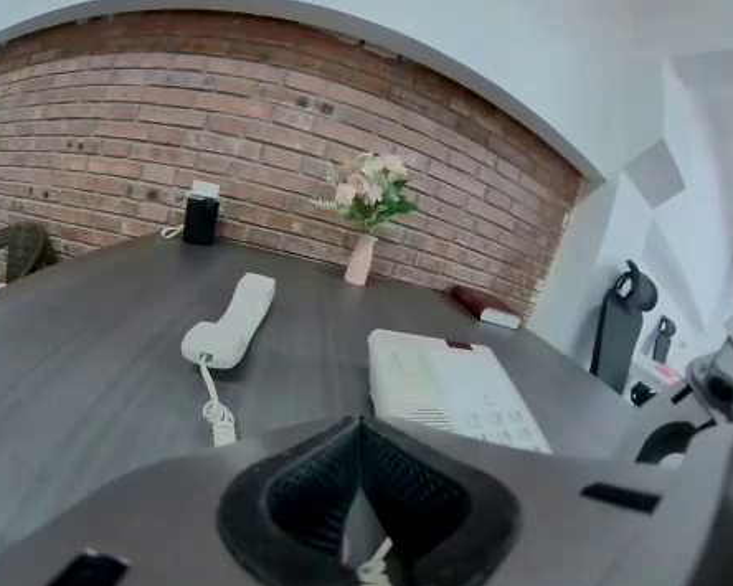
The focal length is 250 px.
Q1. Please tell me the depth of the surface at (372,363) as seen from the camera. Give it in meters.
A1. Approximately 0.222 m.

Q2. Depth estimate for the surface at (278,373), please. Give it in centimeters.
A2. Approximately 24.1 cm.

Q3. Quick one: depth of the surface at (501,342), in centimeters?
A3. Approximately 56.8 cm.

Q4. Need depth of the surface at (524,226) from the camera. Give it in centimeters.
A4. Approximately 87.7 cm.

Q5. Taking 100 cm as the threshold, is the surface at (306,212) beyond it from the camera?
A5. No.

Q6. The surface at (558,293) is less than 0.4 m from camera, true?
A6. No.

